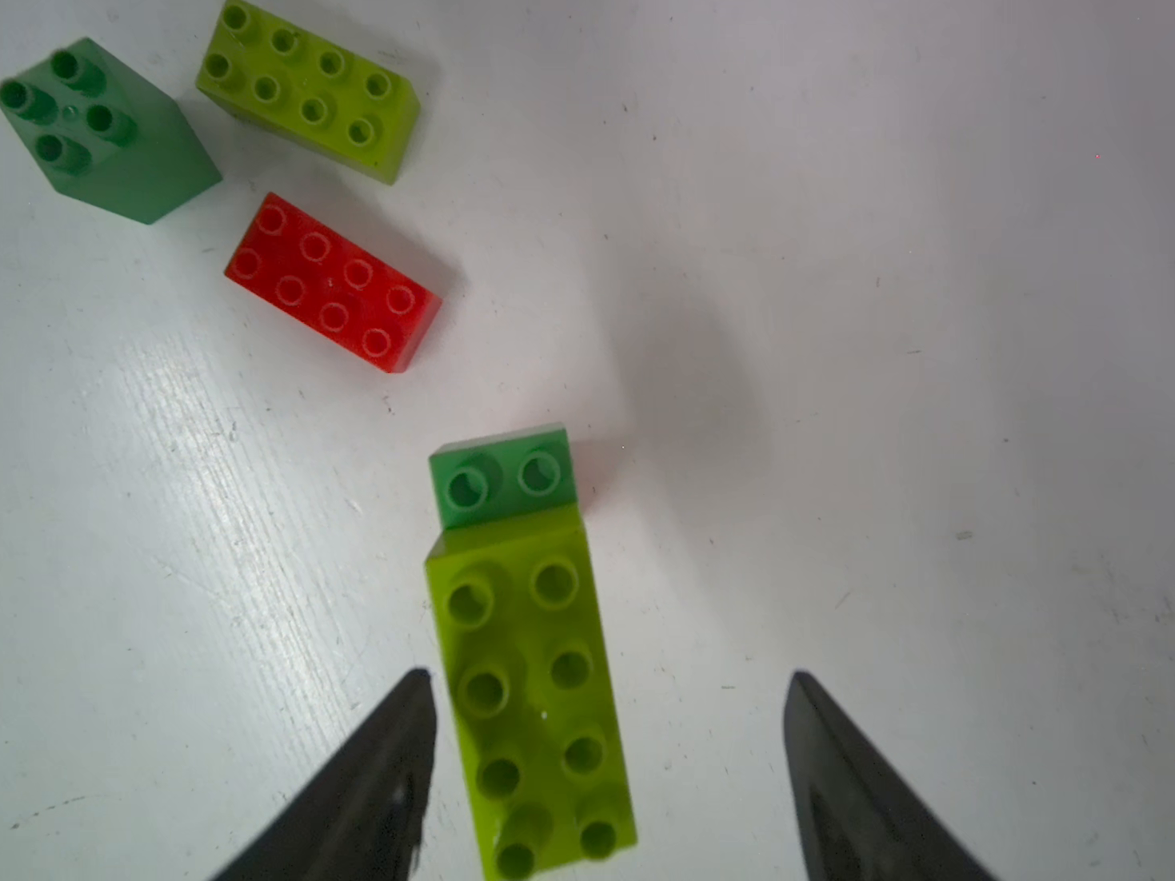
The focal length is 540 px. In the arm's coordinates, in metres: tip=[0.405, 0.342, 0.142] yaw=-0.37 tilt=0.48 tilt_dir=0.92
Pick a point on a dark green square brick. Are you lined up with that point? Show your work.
Dark green square brick: at (101, 130)
Going straight down, the gripper lands at: (594, 674)
Error right in the picture ≈ -0.140 m
Error up in the picture ≈ 0.124 m
Picture right, in the arm's axes = (cos(yaw), sin(yaw)) = (cos(-0.37), sin(-0.37)) = (0.932, -0.362)
Picture up, in the arm's axes = (-sin(yaw), cos(yaw)) = (0.362, 0.932)
Move = error right × picture right + error up × picture up = -0.140 × (0.932, -0.362) + 0.124 × (0.362, 0.932) = (-0.086, 0.166) m
New position = tip + move = (0.405, 0.342) + (-0.086, 0.166) = (0.319, 0.508) m
Distance to move = √((-0.086)² + 0.166²) = 0.187 m
Lined up (within 0.02 m)? 0.187 ≥ 0.02, so no
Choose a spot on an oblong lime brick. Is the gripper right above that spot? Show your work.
Oblong lime brick: at (530, 692)
Going straight down, the gripper lands at: (594, 674)
Error right in the picture ≈ -0.012 m
Error up in the picture ≈ -0.002 m
Picture right, in the arm's axes = (cos(yaw), sin(yaw)) = (cos(-0.37), sin(-0.37)) = (0.932, -0.362)
Picture up, in the arm's axes = (-sin(yaw), cos(yaw)) = (0.362, 0.932)
Move = error right × picture right + error up × picture up = -0.012 × (0.932, -0.362) + (-0.002) × (0.362, 0.932) = (-0.012, 0.002) m
New position = tip + move = (0.405, 0.342) + (-0.012, 0.002) = (0.393, 0.344) m
Distance to move = √((-0.012)² + 0.002²) = 0.012 m
Lined up (within 0.02 m)? 0.012 < 0.02, so yes
